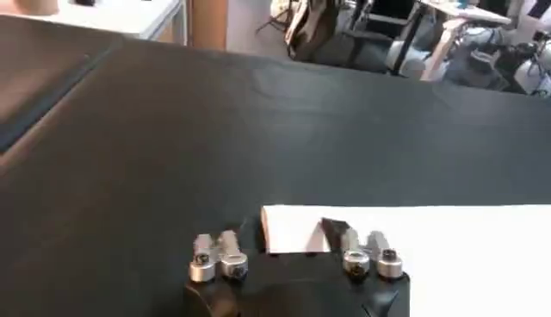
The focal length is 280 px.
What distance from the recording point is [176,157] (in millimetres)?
290

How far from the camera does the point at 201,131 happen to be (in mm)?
327

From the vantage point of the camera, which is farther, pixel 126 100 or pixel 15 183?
pixel 126 100

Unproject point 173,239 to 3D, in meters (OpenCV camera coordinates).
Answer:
(-0.078, 0.063, 0.221)

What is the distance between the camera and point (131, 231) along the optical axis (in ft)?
0.724

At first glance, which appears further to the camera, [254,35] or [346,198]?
[254,35]

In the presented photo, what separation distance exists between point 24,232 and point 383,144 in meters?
0.366

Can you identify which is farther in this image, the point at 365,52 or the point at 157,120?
the point at 365,52

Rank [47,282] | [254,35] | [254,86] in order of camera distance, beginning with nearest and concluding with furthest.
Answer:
[47,282] → [254,86] → [254,35]

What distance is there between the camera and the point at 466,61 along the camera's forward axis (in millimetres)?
2950

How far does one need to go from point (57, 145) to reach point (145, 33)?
358mm

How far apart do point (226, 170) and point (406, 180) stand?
19.9 centimetres

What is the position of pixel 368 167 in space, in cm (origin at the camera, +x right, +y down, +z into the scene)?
(10.8, 1.0, 32.4)

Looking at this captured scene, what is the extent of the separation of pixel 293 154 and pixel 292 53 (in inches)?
60.72

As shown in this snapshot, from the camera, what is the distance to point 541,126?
1.536 ft

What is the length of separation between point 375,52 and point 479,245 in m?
1.531

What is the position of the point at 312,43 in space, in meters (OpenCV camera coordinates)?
(0.208, -0.603, 1.486)

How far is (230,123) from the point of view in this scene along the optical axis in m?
0.347

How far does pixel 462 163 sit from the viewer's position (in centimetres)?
35.9

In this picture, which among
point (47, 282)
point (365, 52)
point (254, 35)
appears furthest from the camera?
point (254, 35)

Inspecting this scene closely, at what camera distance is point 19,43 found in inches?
16.25

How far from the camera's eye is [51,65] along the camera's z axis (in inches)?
15.08

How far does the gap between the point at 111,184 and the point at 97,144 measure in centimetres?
6.2
